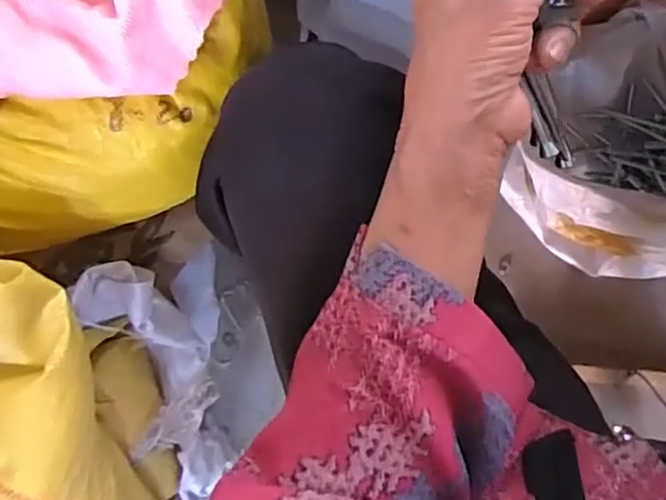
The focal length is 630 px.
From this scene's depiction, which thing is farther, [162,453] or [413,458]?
[162,453]

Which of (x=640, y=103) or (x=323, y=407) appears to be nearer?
(x=323, y=407)

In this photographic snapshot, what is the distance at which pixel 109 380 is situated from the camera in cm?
52.3

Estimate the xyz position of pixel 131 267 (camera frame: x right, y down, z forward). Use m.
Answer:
(-0.145, 0.009, 0.494)

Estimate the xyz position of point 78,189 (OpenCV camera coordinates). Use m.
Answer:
(-0.162, -0.043, 0.430)

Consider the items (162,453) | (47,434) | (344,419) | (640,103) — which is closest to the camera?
(344,419)

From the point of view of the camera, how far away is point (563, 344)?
795 millimetres

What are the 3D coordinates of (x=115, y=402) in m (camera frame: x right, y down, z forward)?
(-0.160, 0.110, 0.523)

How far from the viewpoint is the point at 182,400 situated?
535 millimetres

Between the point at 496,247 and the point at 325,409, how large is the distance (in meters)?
0.512

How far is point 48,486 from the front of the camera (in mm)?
392

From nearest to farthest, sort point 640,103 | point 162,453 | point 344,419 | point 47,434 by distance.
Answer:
point 344,419 → point 47,434 → point 162,453 → point 640,103

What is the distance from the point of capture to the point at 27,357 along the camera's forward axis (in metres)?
0.403

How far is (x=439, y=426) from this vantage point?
31.2 centimetres

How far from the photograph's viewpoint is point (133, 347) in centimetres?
55.1

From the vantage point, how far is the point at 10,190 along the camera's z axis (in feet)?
1.410

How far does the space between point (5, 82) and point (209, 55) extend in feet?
0.379

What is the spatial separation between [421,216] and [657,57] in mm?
526

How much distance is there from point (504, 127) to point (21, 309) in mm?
292

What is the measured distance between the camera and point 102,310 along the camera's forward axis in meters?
0.511

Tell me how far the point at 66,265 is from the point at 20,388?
0.471ft

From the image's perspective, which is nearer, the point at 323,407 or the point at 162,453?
the point at 323,407

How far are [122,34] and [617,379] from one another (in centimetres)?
65.4
